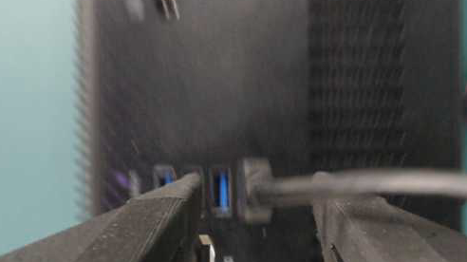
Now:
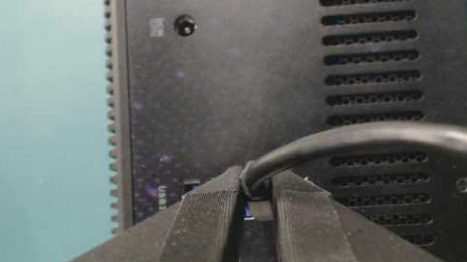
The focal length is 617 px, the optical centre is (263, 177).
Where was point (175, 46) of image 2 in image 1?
[153, 31]
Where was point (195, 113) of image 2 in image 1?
[171, 101]
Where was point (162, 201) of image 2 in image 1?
[133, 187]
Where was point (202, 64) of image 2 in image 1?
[181, 49]
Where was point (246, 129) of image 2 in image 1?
[224, 120]
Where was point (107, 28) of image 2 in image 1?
[79, 4]
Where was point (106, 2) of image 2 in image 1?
out of view
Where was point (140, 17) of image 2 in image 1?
out of view
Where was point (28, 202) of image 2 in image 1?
out of view
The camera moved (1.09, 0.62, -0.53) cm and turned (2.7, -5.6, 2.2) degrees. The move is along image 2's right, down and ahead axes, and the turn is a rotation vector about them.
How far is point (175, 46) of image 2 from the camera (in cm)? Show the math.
Same point in image 1: (153, 31)
Lens distortion: small
Without the rotation = (153, 31) rotated by (-2.7, 5.6, -2.2) degrees = (210, 66)
Disparity in x = 210 - 175 = 35 px
Pixels from centre = 210 - 263 = -53 px
Depth = (focal length × move right - pixels from centre × move ahead) / disparity = (617 × 1.09 - (-53) × (-0.53)) / 35 = (672.53 - 28.09) / 35 = 644.44 / 35 = 18.4 cm
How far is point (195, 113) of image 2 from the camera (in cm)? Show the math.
Same point in image 1: (171, 101)
Lens distortion: small
Without the rotation = (171, 101) rotated by (-2.7, 5.6, -2.2) degrees = (230, 133)
Disparity in x = 230 - 195 = 35 px
Pixels from centre = 230 - 263 = -33 px
Depth = (focal length × move right - pixels from centre × move ahead) / disparity = (617 × 1.09 - (-33) × (-0.53)) / 35 = (672.53 - 17.49) / 35 = 655.04 / 35 = 18.7 cm
